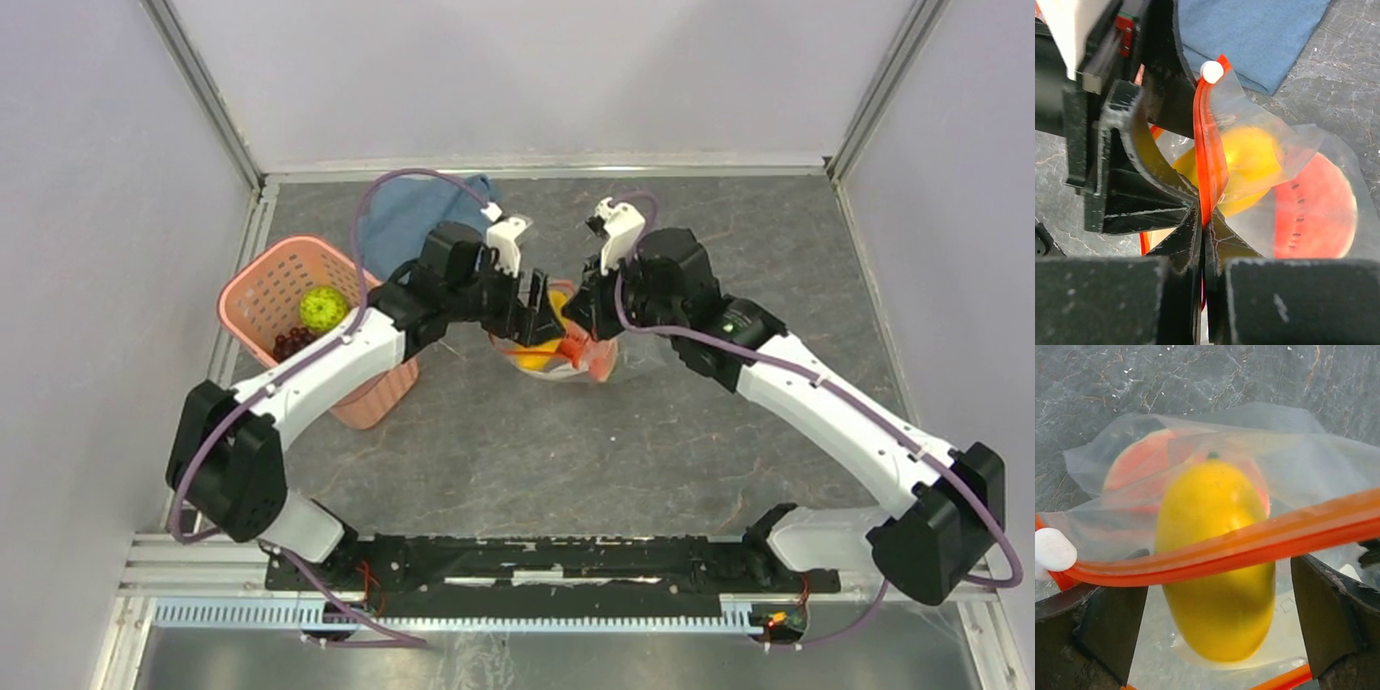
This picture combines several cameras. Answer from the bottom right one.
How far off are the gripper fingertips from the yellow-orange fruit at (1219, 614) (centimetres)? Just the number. 3.5
